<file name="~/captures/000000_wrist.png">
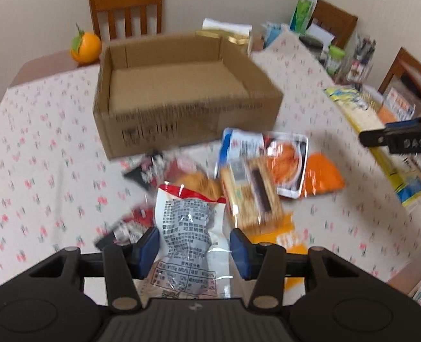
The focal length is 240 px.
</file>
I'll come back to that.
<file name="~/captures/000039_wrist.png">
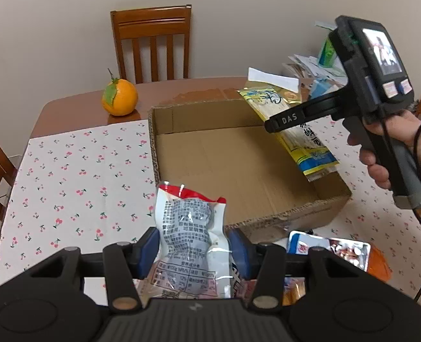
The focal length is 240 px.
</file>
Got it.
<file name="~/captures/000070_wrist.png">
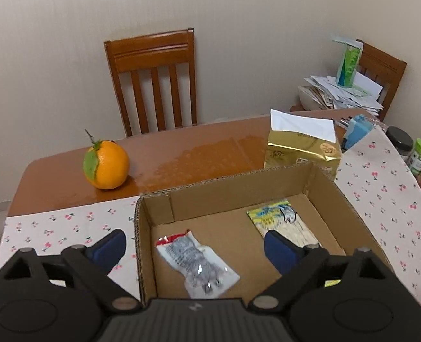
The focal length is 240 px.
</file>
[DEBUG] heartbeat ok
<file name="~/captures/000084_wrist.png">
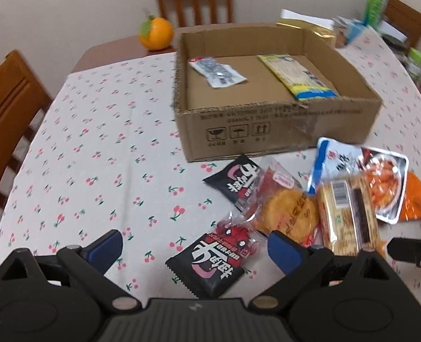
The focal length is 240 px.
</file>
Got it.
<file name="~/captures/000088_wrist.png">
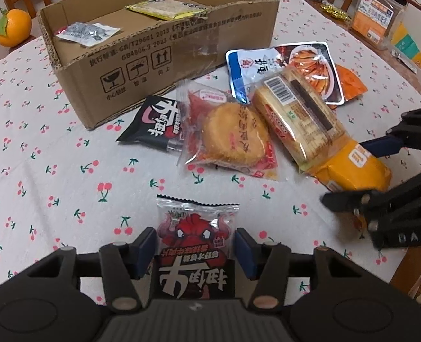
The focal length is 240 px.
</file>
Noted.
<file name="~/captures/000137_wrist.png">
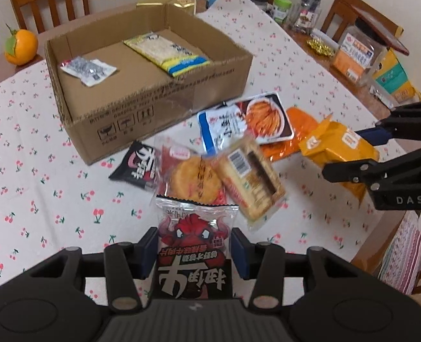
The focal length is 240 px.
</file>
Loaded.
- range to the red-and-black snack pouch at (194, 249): 140 millimetres
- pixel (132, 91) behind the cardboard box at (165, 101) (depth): 49 millimetres
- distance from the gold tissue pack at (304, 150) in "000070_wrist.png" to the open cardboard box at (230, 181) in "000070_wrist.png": 153 millimetres
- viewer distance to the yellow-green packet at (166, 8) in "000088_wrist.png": 289 millimetres
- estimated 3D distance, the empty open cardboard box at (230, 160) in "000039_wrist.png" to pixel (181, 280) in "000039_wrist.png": 296 millimetres
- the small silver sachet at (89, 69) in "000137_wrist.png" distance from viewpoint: 319 millimetres
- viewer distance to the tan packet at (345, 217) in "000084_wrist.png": 193 millimetres
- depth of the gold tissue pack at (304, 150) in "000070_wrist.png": 372 millimetres
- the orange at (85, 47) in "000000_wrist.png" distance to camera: 450 millimetres
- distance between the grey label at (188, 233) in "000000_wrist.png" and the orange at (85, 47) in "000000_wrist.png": 528 millimetres
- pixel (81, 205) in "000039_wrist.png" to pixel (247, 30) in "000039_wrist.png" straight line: 1280 millimetres
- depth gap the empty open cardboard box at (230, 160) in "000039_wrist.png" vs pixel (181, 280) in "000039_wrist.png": 280 millimetres
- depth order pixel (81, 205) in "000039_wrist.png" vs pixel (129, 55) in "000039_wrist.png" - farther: pixel (129, 55) in "000039_wrist.png"
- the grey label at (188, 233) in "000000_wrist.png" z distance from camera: 145 millimetres
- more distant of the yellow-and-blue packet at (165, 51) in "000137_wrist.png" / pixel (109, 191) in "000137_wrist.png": the yellow-and-blue packet at (165, 51) in "000137_wrist.png"
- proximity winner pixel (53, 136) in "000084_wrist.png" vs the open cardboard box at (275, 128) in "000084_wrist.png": the open cardboard box at (275, 128) in "000084_wrist.png"
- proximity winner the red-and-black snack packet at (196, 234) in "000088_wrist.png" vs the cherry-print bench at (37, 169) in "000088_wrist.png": the red-and-black snack packet
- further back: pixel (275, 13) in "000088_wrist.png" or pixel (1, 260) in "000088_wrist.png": pixel (275, 13) in "000088_wrist.png"
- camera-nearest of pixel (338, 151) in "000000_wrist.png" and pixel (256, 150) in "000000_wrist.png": pixel (256, 150) in "000000_wrist.png"
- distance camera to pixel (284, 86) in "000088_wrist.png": 190 millimetres
